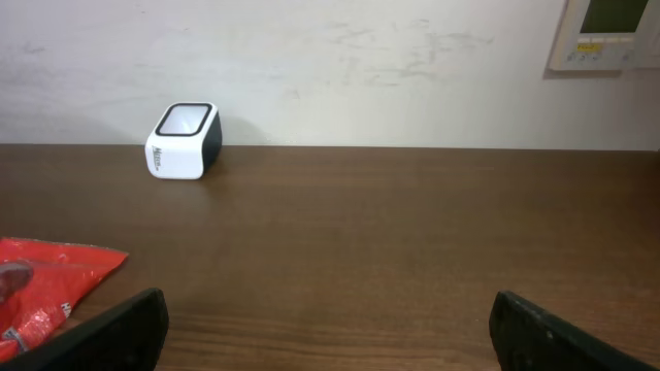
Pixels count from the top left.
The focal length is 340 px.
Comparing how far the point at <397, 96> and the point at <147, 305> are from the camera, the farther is the point at <397, 96>.
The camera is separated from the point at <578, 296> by 31.3 centimetres.
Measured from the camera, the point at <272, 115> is 61.5 centimetres away.
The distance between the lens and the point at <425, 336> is 27.7 centimetres.
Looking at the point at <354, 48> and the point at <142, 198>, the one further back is the point at <354, 48>.
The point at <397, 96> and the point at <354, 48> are 11.1 centimetres apart.
